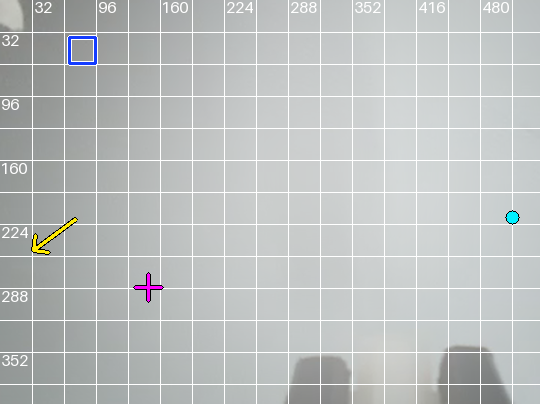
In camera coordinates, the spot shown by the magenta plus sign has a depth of 15.3 centimetres.
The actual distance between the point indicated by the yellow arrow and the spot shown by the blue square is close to 3.6 centimetres.
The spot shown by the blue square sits 13.2 centimetres from the camera.
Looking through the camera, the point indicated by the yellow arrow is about 14.9 centimetres away.
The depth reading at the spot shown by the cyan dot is 14.6 centimetres.
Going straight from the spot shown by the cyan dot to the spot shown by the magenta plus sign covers 6.0 centimetres.
